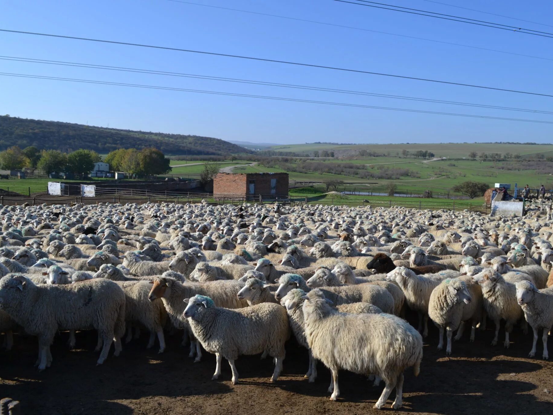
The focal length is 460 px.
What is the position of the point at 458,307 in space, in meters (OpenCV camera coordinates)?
(3.20, 1.75, 8.02)

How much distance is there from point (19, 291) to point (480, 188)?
250 feet

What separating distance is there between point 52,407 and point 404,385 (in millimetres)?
4905

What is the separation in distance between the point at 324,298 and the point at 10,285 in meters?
5.05

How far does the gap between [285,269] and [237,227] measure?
461 inches

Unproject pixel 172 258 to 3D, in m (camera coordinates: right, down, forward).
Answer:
(-2.58, 1.28, 11.42)

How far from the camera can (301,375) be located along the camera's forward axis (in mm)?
7114

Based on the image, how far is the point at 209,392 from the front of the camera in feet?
21.6

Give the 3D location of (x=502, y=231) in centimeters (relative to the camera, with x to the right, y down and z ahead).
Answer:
(1143, 123, 2310)

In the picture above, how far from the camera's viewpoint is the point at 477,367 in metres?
7.43

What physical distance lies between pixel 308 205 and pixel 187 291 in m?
37.8

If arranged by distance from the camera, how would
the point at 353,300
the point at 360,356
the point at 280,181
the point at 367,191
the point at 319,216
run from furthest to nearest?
the point at 367,191
the point at 280,181
the point at 319,216
the point at 353,300
the point at 360,356

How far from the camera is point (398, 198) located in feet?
191

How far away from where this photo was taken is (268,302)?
7.70m

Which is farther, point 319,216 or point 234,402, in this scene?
point 319,216

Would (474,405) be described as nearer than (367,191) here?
Yes

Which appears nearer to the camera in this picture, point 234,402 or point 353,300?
point 234,402

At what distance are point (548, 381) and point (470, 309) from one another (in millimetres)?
1765

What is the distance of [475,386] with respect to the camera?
673cm

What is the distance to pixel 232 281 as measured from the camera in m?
8.76

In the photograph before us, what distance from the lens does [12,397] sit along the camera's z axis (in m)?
6.35

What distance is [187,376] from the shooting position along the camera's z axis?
713 cm

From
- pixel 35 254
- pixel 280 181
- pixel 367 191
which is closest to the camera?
pixel 35 254
